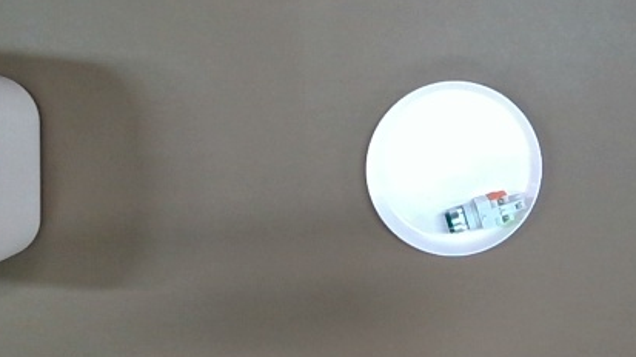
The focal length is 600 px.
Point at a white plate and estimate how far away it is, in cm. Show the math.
Position in the image: (453, 142)
Endpoints: (367, 168), (541, 168)
Size in the image = 541 − 367 = 174 px
Actual size ≈ 18.4 cm
Distance from the camera = focal length × actual size ÷ size in the image = 600 × 18.4 ÷ 174 = 63.4 cm
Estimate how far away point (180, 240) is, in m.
0.67
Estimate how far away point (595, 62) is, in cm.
62.2
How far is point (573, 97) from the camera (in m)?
0.63
